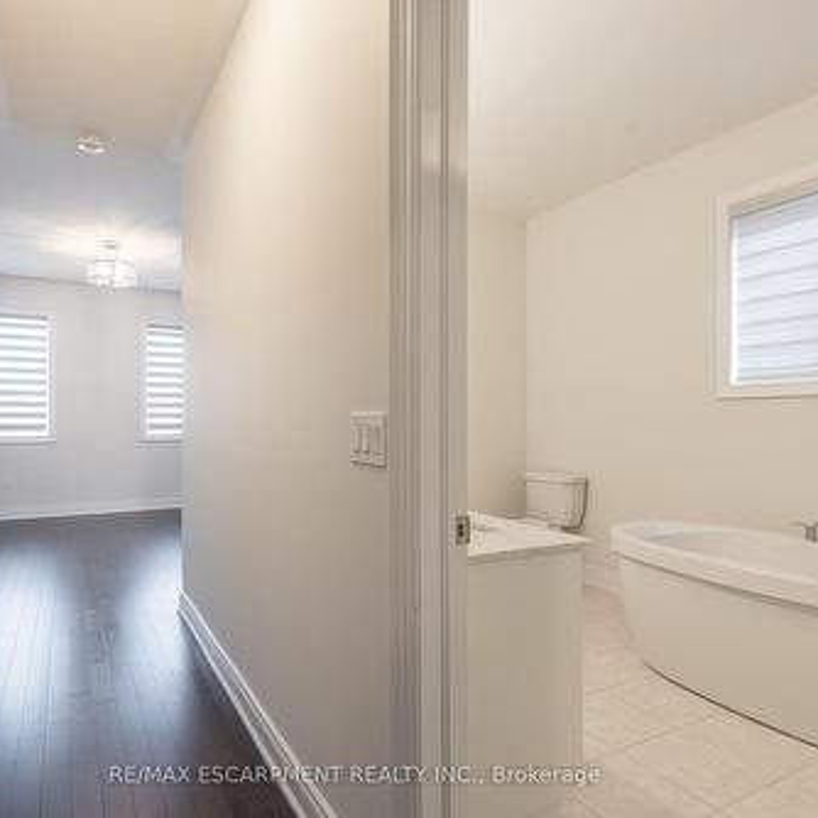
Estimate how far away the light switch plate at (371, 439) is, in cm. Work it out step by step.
Edge pixels: (369, 410), (369, 466)
Physical size ≈ 12.7 cm
Size in pixels = 466 − 410 = 56 px
Focal length ≈ 570 px
Depth = focal length × physical size / size in pixels = 570 × 12.7 / 56 = 129.3 cm
